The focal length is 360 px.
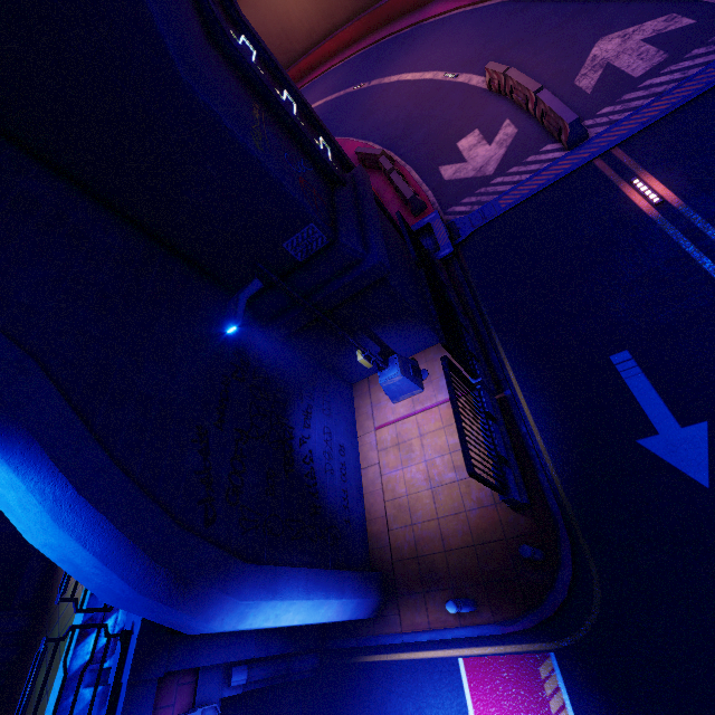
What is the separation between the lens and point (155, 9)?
5078mm

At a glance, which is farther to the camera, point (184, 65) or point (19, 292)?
point (184, 65)

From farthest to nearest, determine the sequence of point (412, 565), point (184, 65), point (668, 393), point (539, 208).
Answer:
point (539, 208) → point (412, 565) → point (668, 393) → point (184, 65)

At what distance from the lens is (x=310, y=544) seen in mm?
7613

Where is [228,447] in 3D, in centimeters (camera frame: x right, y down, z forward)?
(-251, 175, 696)

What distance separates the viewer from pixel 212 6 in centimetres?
684

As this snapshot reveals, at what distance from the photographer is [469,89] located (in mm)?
16516

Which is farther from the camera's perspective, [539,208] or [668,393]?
[539,208]

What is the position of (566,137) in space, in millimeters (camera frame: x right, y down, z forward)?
(6523, -6836, 11133)

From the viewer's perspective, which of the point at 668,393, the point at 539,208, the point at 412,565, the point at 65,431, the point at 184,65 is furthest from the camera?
the point at 539,208

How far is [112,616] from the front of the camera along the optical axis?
21.1 ft

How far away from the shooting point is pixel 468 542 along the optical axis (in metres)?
7.85

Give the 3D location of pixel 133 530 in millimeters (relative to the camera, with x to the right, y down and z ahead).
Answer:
(-2986, 2301, 4766)

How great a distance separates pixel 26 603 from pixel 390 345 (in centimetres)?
1185

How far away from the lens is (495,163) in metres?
13.2

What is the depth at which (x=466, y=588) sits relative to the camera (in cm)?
748

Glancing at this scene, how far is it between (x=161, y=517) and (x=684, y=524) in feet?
27.9

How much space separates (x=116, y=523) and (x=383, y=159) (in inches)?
659

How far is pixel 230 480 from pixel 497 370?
6.82 metres

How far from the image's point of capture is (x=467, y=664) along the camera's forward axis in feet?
23.2

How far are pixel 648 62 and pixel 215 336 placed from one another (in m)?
15.3

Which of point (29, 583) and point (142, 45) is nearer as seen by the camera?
point (142, 45)

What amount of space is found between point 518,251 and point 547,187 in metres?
2.46
